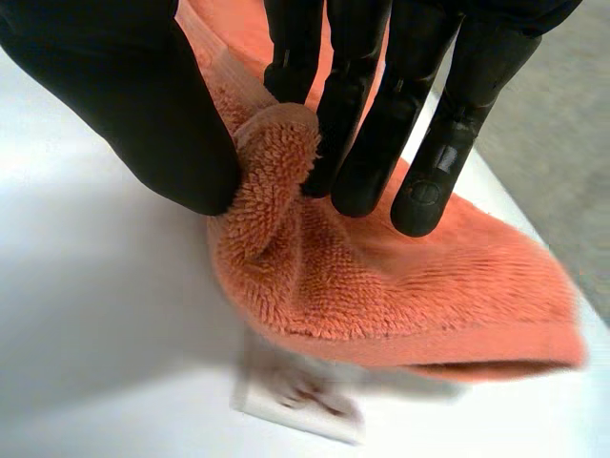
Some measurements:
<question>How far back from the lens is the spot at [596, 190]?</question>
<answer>58.1 cm</answer>
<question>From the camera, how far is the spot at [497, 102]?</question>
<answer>68.7 cm</answer>
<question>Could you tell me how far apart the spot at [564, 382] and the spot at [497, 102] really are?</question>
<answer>53.8 cm</answer>
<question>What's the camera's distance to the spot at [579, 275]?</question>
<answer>59.0 cm</answer>
